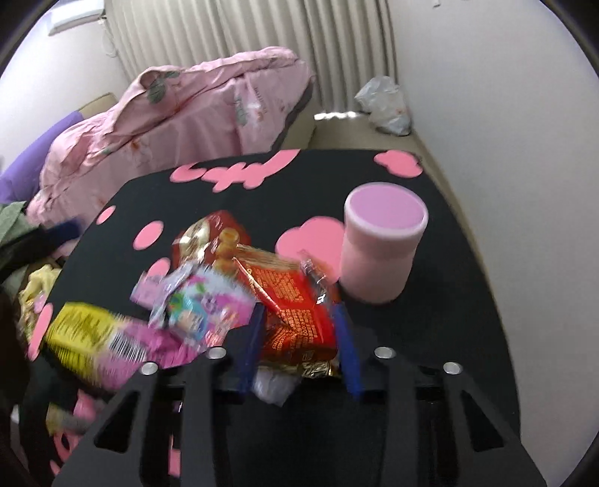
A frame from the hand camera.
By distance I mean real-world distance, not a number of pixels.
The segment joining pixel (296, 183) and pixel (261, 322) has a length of 196 millimetres.
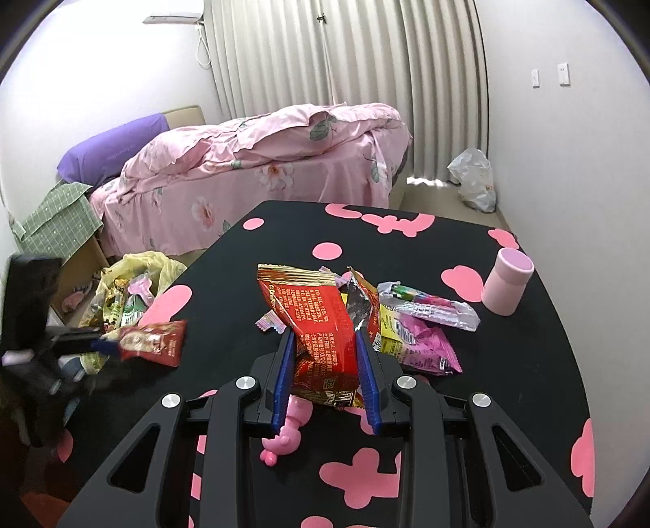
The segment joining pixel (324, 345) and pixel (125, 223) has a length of 1424 millimetres.
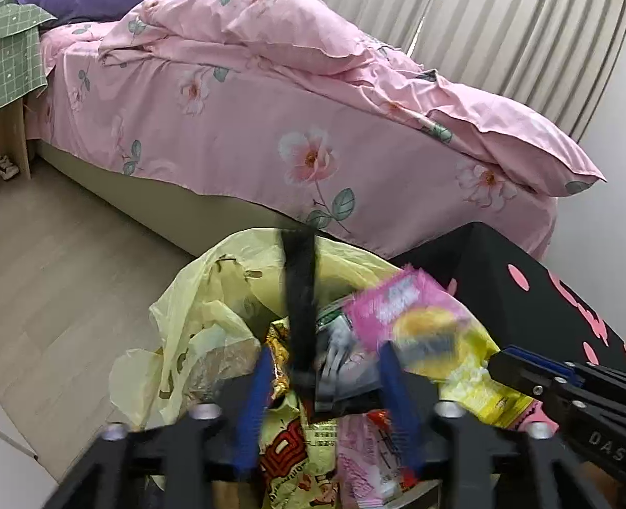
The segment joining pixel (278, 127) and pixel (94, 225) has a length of 749 millimetres.
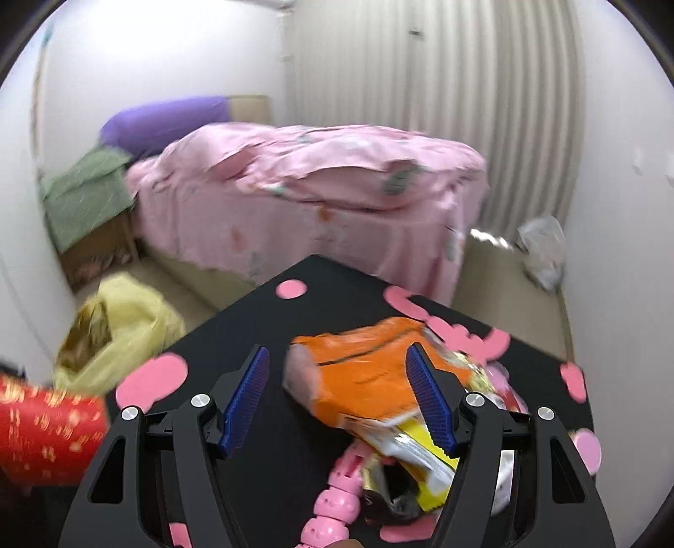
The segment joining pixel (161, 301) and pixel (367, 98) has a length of 2358 millimetres.
